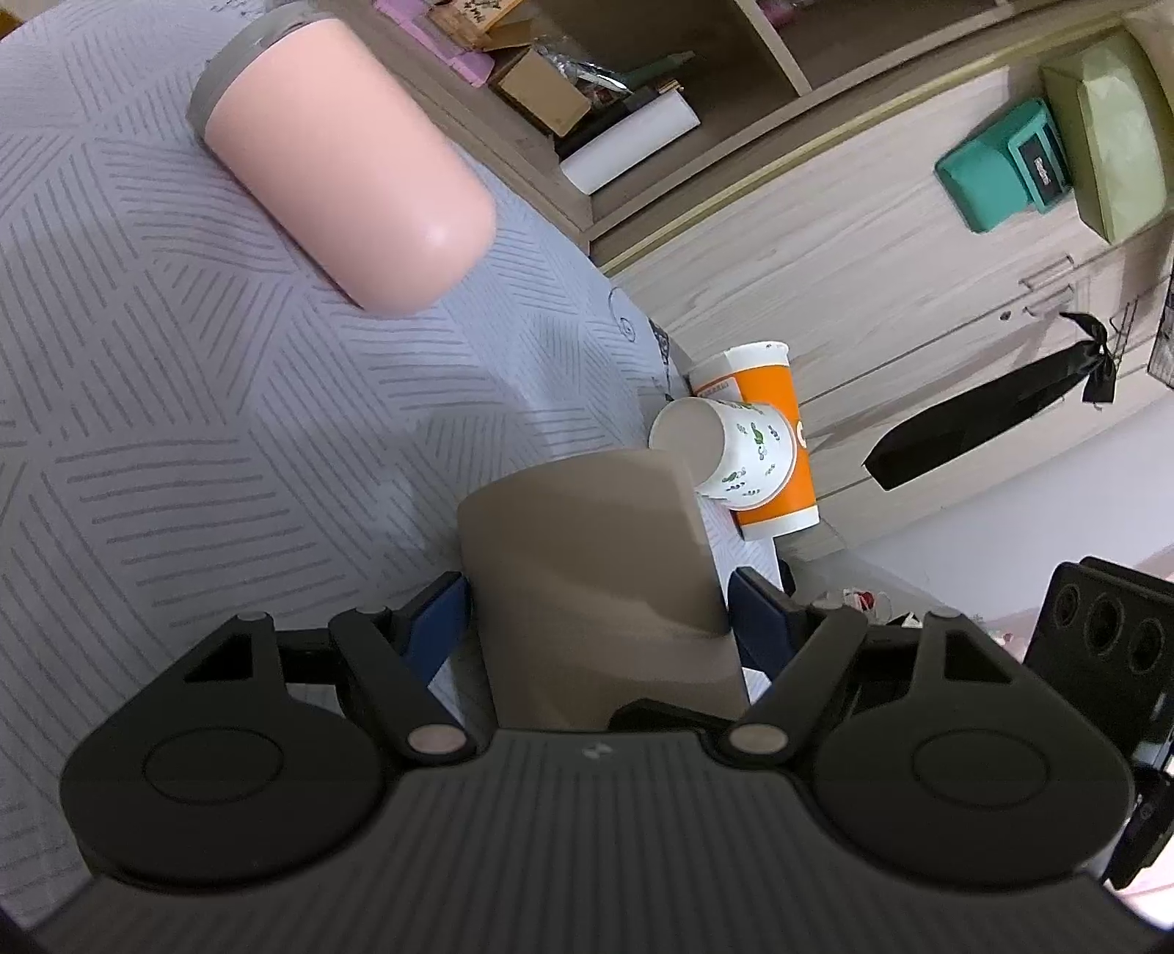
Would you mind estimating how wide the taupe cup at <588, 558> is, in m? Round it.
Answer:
0.07 m wide.
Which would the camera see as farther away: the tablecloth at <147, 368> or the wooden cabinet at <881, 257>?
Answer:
The wooden cabinet is the farther one.
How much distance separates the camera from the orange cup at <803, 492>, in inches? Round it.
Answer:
Looks like 15 in.
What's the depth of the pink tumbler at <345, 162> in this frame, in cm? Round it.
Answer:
The camera is 14 cm from the pink tumbler at <345, 162>.
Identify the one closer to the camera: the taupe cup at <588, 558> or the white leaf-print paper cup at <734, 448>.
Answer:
Pretty sure it's the taupe cup.
